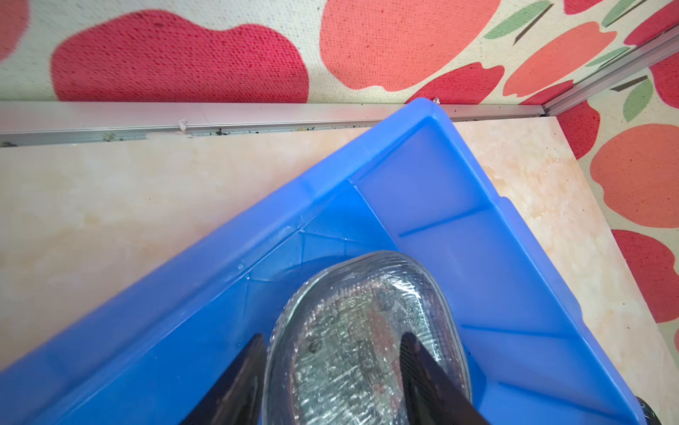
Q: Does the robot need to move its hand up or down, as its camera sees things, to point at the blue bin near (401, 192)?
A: Head up to aim at the blue bin near (401, 192).
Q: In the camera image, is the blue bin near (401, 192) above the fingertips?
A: Yes.
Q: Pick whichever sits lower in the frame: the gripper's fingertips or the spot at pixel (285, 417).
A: The spot at pixel (285, 417) is lower in the frame.
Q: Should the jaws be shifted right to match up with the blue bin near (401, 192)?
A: Yes.
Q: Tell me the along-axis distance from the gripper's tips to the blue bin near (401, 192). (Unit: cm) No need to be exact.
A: Estimated 11 centimeters.
